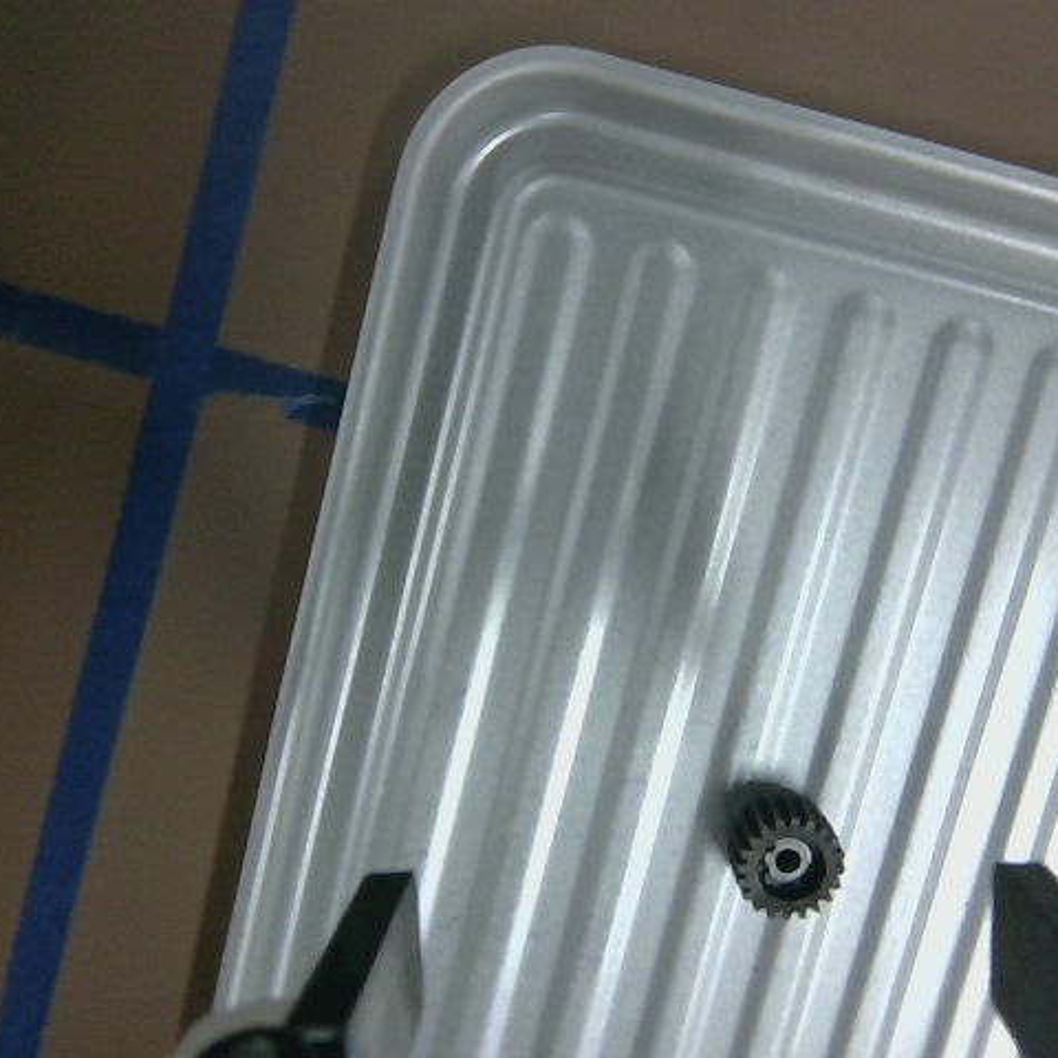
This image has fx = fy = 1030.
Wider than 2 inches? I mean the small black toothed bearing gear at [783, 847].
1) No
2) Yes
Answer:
1)
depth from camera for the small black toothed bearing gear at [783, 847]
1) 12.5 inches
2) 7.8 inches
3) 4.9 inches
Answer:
2)
